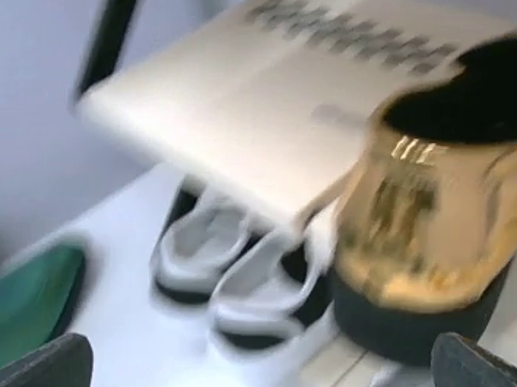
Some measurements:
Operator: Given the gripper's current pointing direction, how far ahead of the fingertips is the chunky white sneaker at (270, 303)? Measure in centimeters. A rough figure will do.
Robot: Approx. 19 centimeters.
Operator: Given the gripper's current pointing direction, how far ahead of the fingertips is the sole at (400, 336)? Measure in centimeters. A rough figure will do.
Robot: Approx. 5 centimeters.
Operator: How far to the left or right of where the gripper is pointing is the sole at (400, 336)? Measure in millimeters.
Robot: From here, 54 millimeters right.
